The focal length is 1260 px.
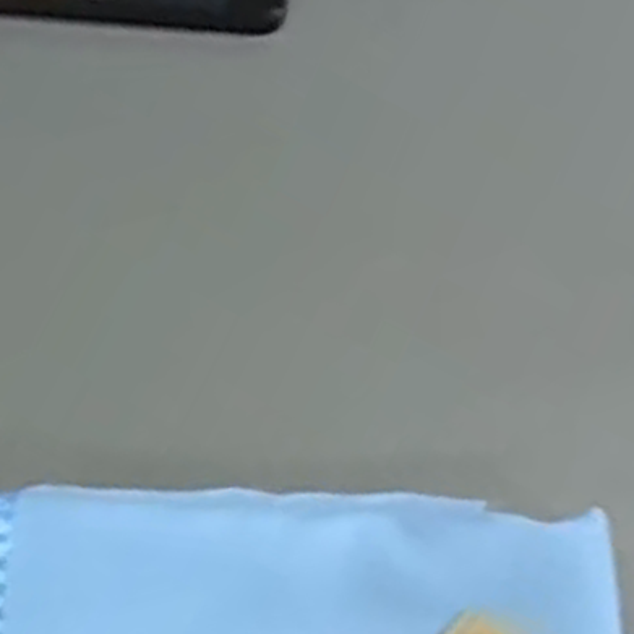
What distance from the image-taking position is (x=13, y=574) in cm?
34.7

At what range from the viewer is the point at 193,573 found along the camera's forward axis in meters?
0.35

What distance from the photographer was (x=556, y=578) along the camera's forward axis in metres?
0.35

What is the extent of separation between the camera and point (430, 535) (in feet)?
1.17

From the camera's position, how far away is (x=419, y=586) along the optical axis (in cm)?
35.0

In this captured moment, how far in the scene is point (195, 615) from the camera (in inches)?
13.76

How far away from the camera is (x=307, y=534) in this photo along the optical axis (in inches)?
14.12
